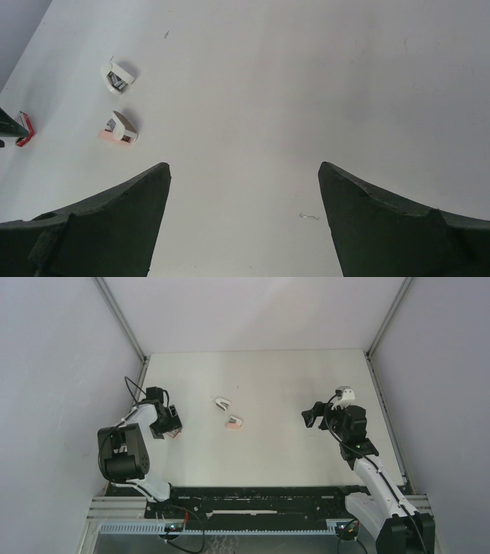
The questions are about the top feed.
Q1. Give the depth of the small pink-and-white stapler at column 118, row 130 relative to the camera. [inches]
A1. 15.1 inches or so.

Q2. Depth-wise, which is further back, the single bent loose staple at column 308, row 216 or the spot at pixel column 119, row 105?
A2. the spot at pixel column 119, row 105

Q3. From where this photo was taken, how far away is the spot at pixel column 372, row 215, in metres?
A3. 0.087 metres or so.

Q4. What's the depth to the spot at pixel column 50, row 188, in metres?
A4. About 0.434 metres from the camera.

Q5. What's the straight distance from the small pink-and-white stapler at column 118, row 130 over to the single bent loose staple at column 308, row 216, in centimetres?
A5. The distance is about 30.6 centimetres.

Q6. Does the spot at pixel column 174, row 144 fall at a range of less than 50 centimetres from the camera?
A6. Yes.

